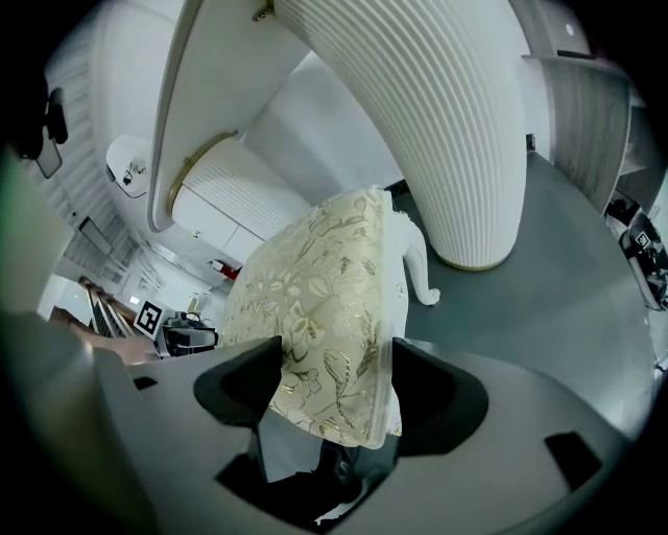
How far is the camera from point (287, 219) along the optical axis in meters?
0.661

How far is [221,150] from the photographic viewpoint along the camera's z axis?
1.373 ft
